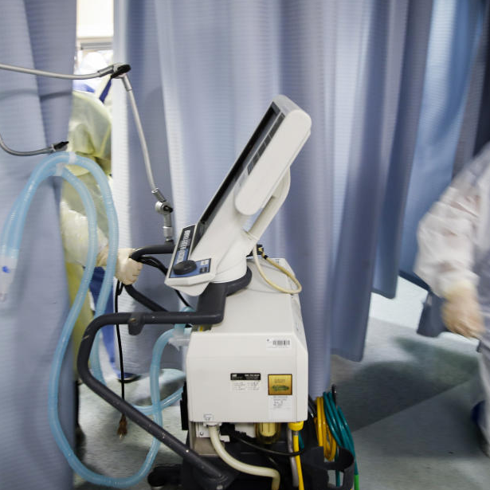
Relative to the camera, the white latex glove at [463, 311] sits at a depth of 1.35 meters.
The camera is separated from the white plastic housing at [250, 357] by 1.09 meters.
Comparing the spot at [307, 33] and the spot at [231, 380], the more distant object is the spot at [307, 33].
